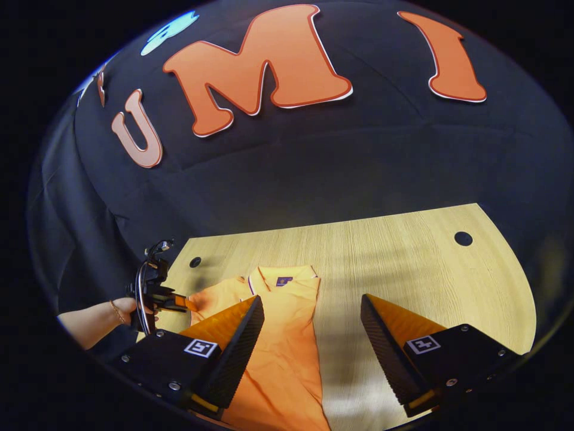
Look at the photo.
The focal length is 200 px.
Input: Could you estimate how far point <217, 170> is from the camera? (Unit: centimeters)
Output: 46.2 cm
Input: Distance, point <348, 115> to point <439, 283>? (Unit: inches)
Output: 16.6 in
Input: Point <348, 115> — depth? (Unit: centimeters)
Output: 29.8 cm
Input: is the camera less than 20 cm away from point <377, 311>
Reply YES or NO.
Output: YES
